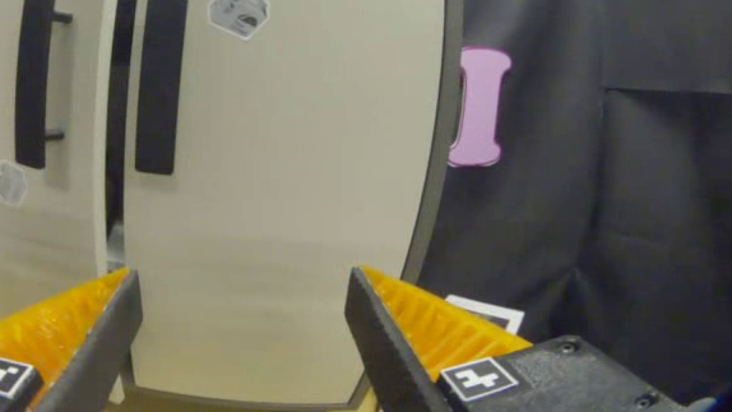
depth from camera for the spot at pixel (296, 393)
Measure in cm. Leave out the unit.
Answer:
44
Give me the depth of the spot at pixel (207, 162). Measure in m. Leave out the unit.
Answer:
0.30
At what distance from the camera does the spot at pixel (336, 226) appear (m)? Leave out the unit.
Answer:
0.35
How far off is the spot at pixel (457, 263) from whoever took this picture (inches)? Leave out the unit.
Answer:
43
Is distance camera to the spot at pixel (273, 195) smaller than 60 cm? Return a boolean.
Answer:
true
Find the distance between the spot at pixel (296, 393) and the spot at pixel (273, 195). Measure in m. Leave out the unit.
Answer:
0.29
